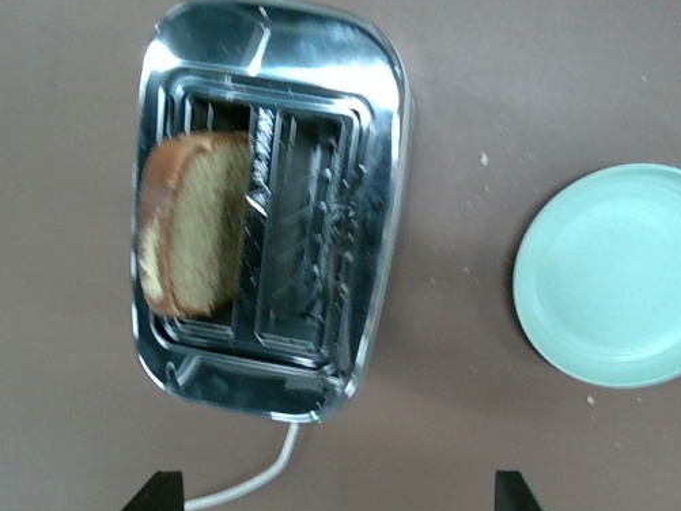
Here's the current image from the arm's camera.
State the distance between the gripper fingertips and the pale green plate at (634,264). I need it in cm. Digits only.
39.4

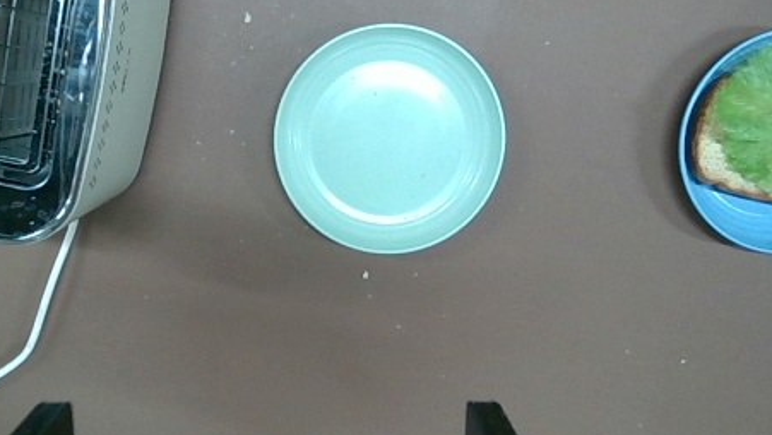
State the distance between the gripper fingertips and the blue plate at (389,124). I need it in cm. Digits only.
43.8

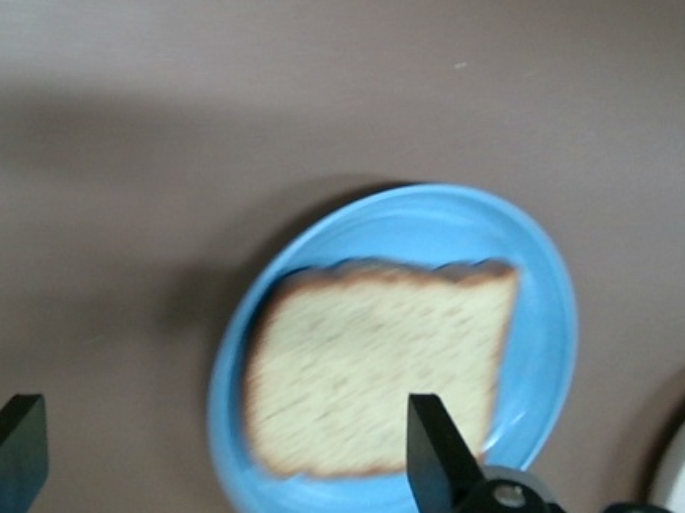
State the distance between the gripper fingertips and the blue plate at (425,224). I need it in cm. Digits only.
17.4

